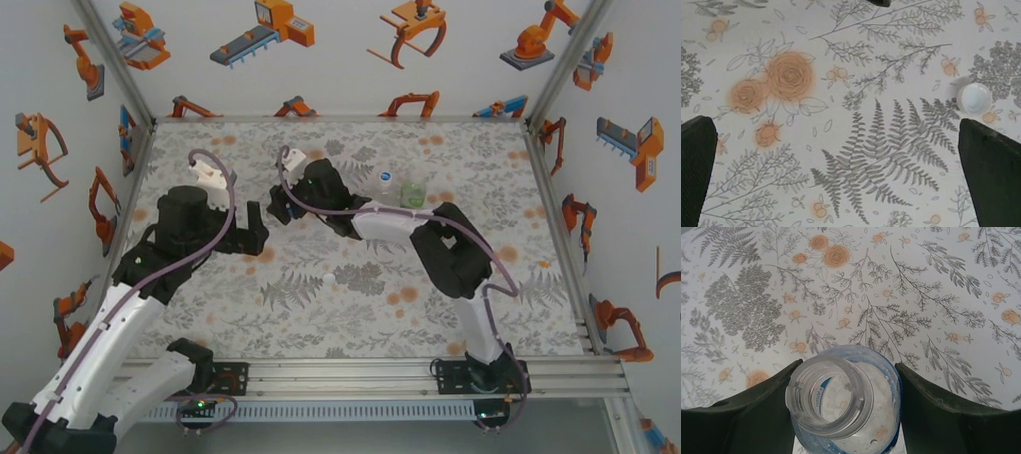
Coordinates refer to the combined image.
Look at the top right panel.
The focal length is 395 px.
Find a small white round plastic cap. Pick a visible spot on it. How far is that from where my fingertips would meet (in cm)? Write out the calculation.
Where the fingertips would meet: at (835, 125), depth ≈ 14.9 cm
Small white round plastic cap: at (976, 97), depth ≈ 37.4 cm
Ahead = object depth - fingertip depth = 37.4 - 14.9 = 22.5 cm
Right of the fingertips ≈ 13.6 cm
Down from the fingertips ≈ 0.2 cm
Distance = √(ahead² + right² + down²) = √(22.5² + 13.6² + 0.2²) = 26.3 cm
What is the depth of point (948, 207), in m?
0.366
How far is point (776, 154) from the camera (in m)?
0.350
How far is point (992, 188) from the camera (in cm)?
11.4
